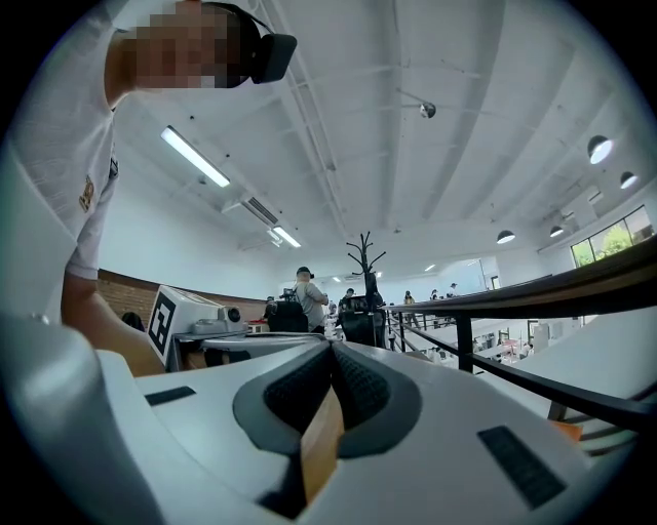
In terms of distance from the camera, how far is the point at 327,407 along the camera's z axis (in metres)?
0.36

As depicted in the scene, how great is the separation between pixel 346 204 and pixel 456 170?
3106mm

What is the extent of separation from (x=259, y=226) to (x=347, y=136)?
270.0cm

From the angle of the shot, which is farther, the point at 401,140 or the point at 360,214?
the point at 360,214

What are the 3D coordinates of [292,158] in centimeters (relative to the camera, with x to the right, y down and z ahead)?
(-79.0, -208.0, 261.4)

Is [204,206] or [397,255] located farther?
[397,255]

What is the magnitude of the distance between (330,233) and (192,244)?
4105 mm

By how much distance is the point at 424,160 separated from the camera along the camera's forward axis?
9.620 ft

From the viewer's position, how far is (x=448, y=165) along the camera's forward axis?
117.20 inches

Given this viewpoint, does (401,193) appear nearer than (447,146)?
No

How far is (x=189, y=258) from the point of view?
284.9 centimetres

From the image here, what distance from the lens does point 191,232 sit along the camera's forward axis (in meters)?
2.92

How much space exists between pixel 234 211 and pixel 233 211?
22 millimetres

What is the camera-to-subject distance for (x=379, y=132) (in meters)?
2.34

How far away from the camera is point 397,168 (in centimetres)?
297.4

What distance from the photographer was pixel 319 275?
5716 millimetres

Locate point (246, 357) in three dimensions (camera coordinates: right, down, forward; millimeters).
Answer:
(-70, 75, 106)
